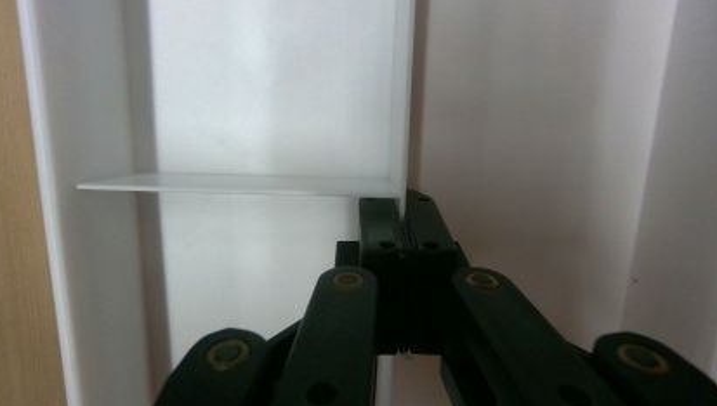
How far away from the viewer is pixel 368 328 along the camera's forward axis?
62 mm

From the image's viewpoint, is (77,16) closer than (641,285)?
Yes

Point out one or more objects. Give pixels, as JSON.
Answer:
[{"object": "divider", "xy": [403, 101]}, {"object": "cross partition", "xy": [230, 184]}]

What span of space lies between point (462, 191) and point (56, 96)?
16.8 centimetres

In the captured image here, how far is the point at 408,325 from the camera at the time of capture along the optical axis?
0.09 metres

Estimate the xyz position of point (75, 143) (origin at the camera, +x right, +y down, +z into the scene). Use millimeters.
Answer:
(-111, -23, 145)

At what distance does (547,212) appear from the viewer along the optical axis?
18.3 centimetres

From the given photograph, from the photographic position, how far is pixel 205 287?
190 millimetres

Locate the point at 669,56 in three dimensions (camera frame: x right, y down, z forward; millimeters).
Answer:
(140, -66, 171)

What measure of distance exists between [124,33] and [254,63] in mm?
62

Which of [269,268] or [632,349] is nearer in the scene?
[632,349]

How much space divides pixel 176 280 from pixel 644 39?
0.822 feet

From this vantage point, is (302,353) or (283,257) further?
(283,257)

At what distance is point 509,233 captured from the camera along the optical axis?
0.18 metres

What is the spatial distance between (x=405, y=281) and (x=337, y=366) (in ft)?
0.12

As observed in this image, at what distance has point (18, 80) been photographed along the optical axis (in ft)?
0.70

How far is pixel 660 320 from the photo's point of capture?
6.83 inches

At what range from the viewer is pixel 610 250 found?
0.18 metres
